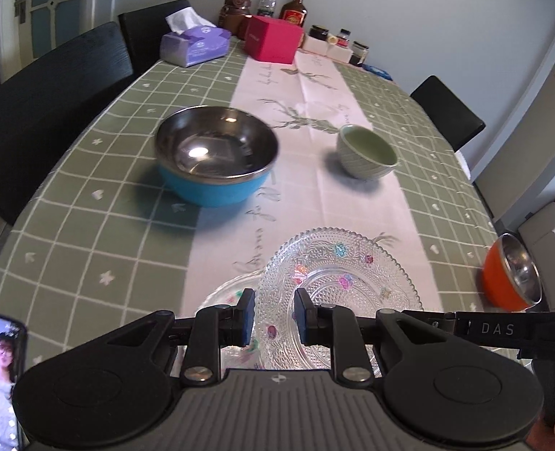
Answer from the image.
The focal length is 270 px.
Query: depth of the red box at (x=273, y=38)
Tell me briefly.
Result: The depth is 0.594m.
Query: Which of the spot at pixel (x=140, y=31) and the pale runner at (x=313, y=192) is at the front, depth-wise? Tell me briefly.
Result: The pale runner at (x=313, y=192) is in front.
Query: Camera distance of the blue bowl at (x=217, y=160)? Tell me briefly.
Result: Looks like 0.284m.
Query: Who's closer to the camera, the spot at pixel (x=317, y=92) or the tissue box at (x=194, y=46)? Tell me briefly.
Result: The tissue box at (x=194, y=46), by the look of it.
